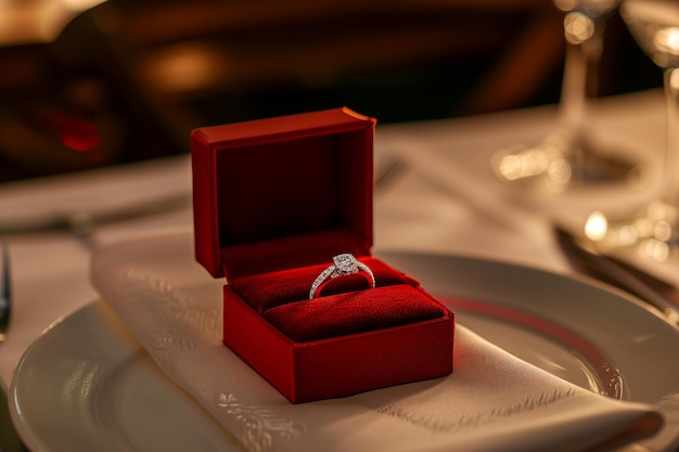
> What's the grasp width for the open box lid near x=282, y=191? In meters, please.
0.050 metres
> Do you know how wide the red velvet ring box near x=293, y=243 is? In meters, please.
0.051 metres
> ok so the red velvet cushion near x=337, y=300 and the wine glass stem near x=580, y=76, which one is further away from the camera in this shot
The wine glass stem
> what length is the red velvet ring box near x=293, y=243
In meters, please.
0.090 metres
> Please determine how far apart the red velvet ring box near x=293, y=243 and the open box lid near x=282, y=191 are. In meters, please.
0.018 metres
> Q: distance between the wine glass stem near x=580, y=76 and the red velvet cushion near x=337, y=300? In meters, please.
0.309 metres
